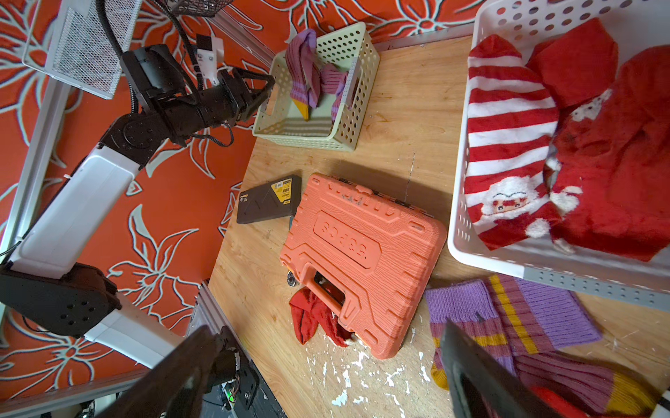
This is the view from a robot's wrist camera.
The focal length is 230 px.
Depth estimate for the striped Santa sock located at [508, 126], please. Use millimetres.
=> 247
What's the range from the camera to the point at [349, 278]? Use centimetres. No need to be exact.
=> 36
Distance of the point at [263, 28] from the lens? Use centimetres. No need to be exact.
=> 64
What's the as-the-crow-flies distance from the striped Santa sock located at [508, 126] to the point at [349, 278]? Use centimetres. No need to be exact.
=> 27
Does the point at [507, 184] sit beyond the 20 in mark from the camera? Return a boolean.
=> false
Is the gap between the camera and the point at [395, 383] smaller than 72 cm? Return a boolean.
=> true
